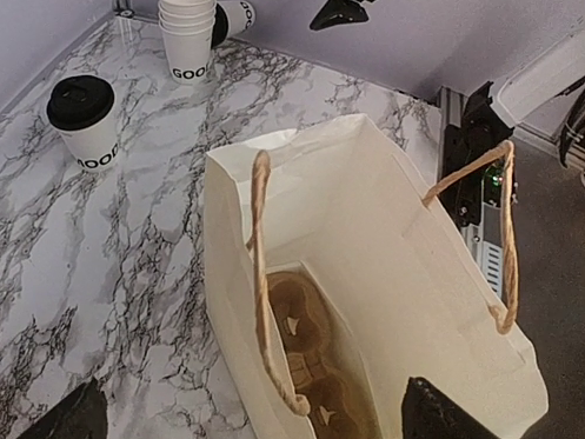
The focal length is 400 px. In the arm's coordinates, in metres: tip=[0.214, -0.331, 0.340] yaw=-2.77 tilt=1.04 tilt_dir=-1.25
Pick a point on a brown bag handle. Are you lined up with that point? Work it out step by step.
Brown bag handle: at (513, 267)
Spot straight below the gripper: (228, 432)
Gap right in the picture ≈ 0.089 m
Gap up in the picture ≈ 0.036 m
Picture right, in the arm's axes = (cos(yaw), sin(yaw)) = (cos(-2.77), sin(-2.77)) = (-0.932, -0.363)
Picture up, in the arm's axes = (-sin(yaw), cos(yaw)) = (0.363, -0.932)
Move = gap right × picture right + gap up × picture up = 0.089 × (-0.932, -0.363) + 0.036 × (0.363, -0.932) = (-0.070, -0.066) m
Goal = tip + move = (0.214, -0.331) + (-0.070, -0.066) = (0.144, -0.397) m
Length of the move = √((-0.070)² + (-0.066)²) = 0.096 m
Lined up (within 0.02 m)? 0.096 ≥ 0.02, so no
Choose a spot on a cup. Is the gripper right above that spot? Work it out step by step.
Cup: at (81, 102)
Spot straight below the gripper: (228, 432)
Gap right in the picture ≈ -0.189 m
Gap up in the picture ≈ 0.340 m
Picture right, in the arm's axes = (cos(yaw), sin(yaw)) = (cos(-2.77), sin(-2.77)) = (-0.932, -0.363)
Picture up, in the arm's axes = (-sin(yaw), cos(yaw)) = (0.363, -0.932)
Move = gap right × picture right + gap up × picture up = -0.189 × (-0.932, -0.363) + 0.340 × (0.363, -0.932) = (0.300, -0.248) m
Goal = tip + move = (0.214, -0.331) + (0.300, -0.248) = (0.514, -0.579) m
Length of the move = √(0.300² + (-0.248)²) = 0.389 m
Lined up (within 0.02 m)? 0.389 ≥ 0.02, so no
